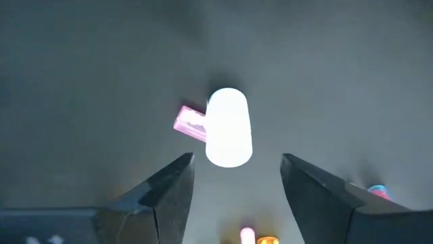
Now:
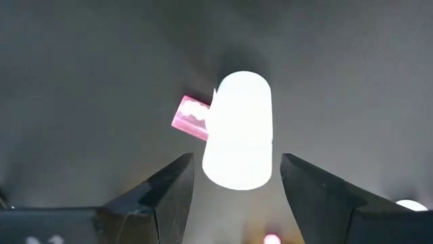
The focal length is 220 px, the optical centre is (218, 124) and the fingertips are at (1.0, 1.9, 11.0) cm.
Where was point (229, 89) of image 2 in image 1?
[218, 102]
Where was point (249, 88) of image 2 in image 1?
[232, 102]
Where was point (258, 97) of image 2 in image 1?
[238, 108]
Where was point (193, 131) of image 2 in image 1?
[194, 134]
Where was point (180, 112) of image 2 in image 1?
[180, 119]
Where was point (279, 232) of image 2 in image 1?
[253, 224]
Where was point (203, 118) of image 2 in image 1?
[202, 124]
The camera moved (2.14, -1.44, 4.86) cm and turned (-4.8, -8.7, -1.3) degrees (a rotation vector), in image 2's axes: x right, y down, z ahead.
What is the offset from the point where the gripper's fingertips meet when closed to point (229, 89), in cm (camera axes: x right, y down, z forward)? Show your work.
Match in image 1: (218, 102)
Lens distortion: small
Without the rotation = (218, 102) rotated by (4.8, 8.7, 1.3) degrees = (253, 83)
Parallax in x = 253 − 229 = 24 px
Pixels from centre = 253 − 218 = 35 px
Depth = (focal length × move right − pixels from centre × move ahead) / parallax = (220 × 2.14 − 35 × 4.86) / 24 = (470.8 − 170.1) / 24 = 300.7 / 24 = 12.5 cm
Right of the camera = (x − centre x) × depth / focal length = (229 − 218) × 12.5 / 220 = 0.6 cm
Down from the camera = (y − centre y) × depth / focal length = (89 − 124) × 12.5 / 220 = -2.0 cm
Offset = (right, down, depth) − fingertips = (0.6, -2.0, 12.5) − (1.0, 1.9, 11.0) = (-0.4, -3.9, 1.5) cm
Between the fingers? no
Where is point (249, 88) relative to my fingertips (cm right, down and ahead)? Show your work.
Match in image 1: (232, 102)
Lens distortion: small
Without the rotation = (232, 102) rotated by (4.8, 8.7, 1.3) degrees = (267, 83)
Parallax in x = 267 − 249 = 18 px
Pixels from centre = 267 − 218 = 49 px
Depth = (focal length × move right − pixels from centre × move ahead) / parallax = (220 × 2.14 − 49 × 4.86) / 18 = (470.8 − 238.14) / 18 = 232.66 / 18 = 12.9 cm
Right of the camera = (x − centre x) × depth / focal length = (249 − 218) × 12.9 / 220 = 1.8 cm
Down from the camera = (y − centre y) × depth / focal length = (88 − 124) × 12.9 / 220 = -2.1 cm
Offset = (right, down, depth) − fingertips = (1.8, -2.1, 12.9) − (1.0, 1.9, 11.0) = (0.8, -4.0, 1.9) cm
Between the fingers? no
